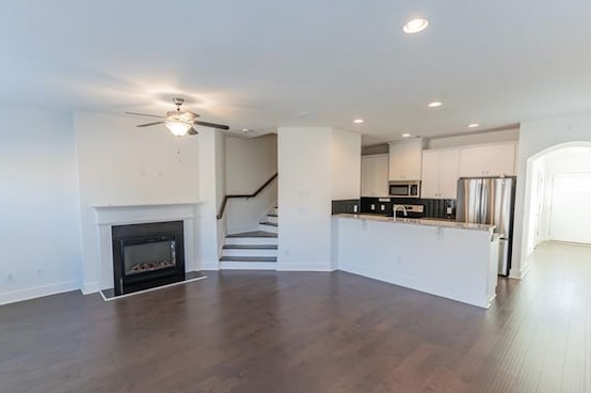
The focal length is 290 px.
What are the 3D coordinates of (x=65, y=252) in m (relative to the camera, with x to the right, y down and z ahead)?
(-3.63, 0.89, 4.30)

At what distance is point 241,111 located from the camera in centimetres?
422

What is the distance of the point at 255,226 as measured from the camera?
7123mm

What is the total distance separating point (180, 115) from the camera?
340cm

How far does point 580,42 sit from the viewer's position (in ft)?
7.70

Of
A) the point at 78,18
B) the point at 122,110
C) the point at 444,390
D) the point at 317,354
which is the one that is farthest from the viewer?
the point at 122,110

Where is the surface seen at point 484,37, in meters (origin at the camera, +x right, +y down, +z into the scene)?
(1.39, -1.17, 2.24)

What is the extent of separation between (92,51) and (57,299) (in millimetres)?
3637

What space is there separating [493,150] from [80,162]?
720 cm

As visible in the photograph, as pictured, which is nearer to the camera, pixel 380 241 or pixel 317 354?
pixel 317 354

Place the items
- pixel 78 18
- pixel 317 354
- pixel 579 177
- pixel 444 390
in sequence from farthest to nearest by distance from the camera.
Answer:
pixel 579 177
pixel 317 354
pixel 444 390
pixel 78 18

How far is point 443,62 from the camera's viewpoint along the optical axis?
2660mm

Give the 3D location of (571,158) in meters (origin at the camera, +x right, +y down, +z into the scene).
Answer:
(7.57, -1.02, 8.30)

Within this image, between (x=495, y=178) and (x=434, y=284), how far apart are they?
2455 mm

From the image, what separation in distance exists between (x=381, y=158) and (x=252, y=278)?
4564 millimetres

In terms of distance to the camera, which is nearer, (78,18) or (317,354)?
(78,18)

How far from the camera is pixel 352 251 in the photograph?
549cm

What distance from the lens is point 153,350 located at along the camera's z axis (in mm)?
2705

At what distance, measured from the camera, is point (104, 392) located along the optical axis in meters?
2.11

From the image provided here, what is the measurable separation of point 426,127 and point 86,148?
5.82 metres

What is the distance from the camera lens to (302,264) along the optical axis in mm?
5549

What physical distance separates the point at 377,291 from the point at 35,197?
5.35m
